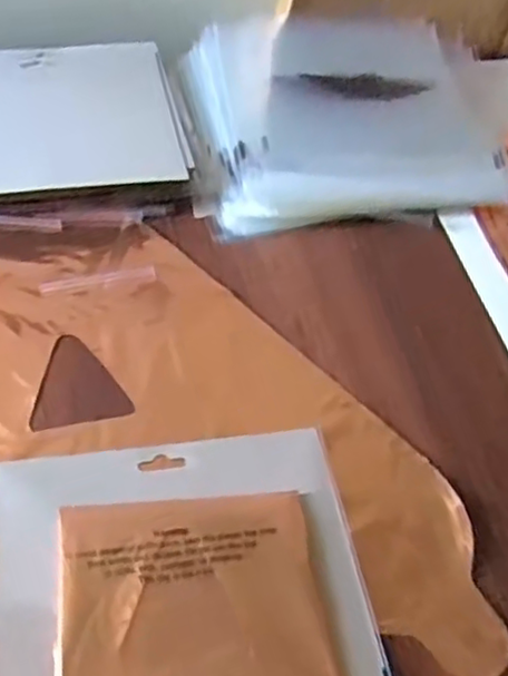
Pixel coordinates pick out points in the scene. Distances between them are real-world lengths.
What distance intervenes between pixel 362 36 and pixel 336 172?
18.9cm

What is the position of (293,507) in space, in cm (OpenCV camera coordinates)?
(2.2, 9.6, 39.7)

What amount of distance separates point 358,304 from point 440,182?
0.443 ft

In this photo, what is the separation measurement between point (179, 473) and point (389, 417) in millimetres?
140

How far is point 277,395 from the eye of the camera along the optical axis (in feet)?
1.466

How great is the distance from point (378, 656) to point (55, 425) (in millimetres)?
224

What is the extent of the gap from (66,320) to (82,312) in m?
0.013

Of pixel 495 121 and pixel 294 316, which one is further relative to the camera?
pixel 495 121

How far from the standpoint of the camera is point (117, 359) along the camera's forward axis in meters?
0.454

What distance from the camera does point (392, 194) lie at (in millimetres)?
560

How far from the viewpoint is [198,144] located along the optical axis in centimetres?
58.4

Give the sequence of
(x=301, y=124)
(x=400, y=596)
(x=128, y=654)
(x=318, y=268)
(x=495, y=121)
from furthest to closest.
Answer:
(x=495, y=121) > (x=301, y=124) > (x=318, y=268) > (x=400, y=596) > (x=128, y=654)

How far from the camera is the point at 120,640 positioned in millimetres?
336

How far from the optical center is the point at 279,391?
1.473ft

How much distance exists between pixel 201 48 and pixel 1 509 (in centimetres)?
42.9

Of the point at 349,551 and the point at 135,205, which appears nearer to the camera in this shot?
the point at 349,551

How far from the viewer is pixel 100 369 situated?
1.470 feet

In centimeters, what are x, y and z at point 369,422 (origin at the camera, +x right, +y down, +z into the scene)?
(7.1, 5.3, 44.3)

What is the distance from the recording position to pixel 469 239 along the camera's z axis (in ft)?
1.838

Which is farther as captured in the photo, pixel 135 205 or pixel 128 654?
pixel 135 205

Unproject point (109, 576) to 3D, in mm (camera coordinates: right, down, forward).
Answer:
(-75, 125, 358)

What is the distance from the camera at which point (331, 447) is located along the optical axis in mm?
427

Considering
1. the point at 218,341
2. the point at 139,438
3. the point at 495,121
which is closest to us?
the point at 139,438
